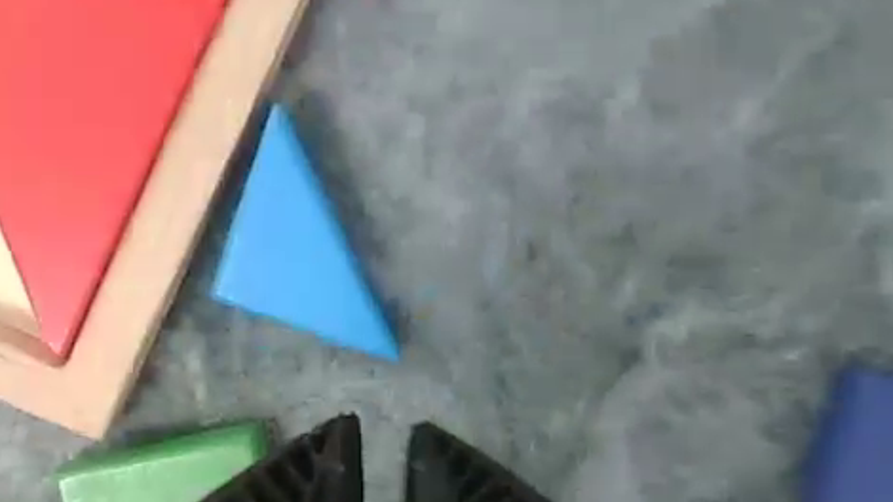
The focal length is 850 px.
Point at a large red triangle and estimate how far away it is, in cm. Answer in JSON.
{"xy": [67, 18], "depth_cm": 13.8}
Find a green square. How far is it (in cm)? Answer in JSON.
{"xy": [122, 497], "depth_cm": 15.1}
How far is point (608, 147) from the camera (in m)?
0.155
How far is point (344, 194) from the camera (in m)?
0.154
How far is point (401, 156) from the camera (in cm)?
15.4
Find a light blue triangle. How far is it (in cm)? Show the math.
Position in the image: (289, 269)
Edges: (212, 291), (341, 229)
Apparent size = √((341 - 212)² + (291 - 229)²) = 143 px
Actual size ≈ 2.4 cm
Distance = focal length × actual size / apparent size = 850 × 2.4 / 143 = 14.3 cm
